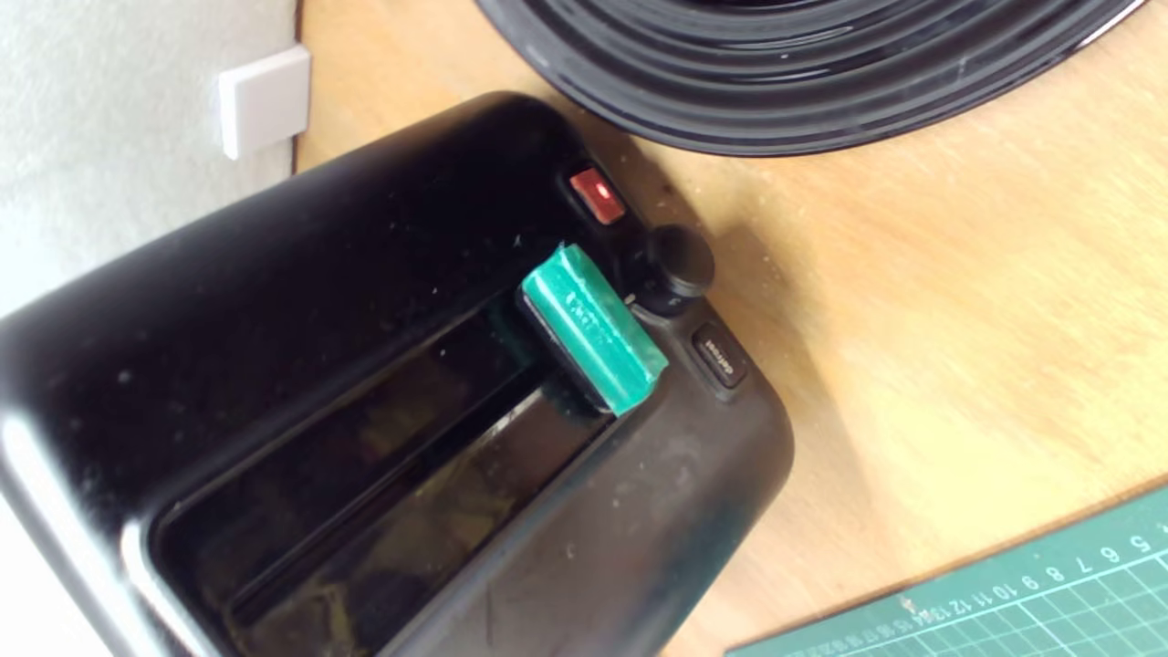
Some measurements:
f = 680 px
direction to move the toaster located at (275, 301) to reach the round knob located at (676, 264), left or right: right
The horizontal direction the toaster located at (275, 301) must move in the image to reach the red button located at (598, 194) is right.
Vertical direction in the photo, the toaster located at (275, 301) to the red button located at (598, 194): up.
